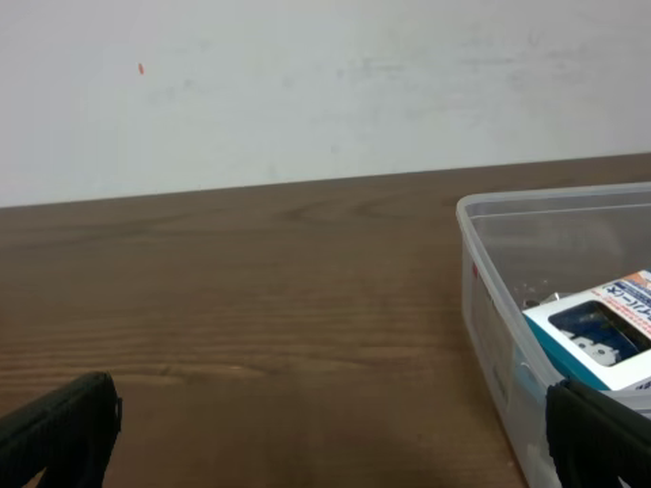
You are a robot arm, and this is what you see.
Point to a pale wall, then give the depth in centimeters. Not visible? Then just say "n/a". (303, 82), 55.1 cm
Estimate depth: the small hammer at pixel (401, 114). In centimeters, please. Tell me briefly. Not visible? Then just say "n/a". n/a
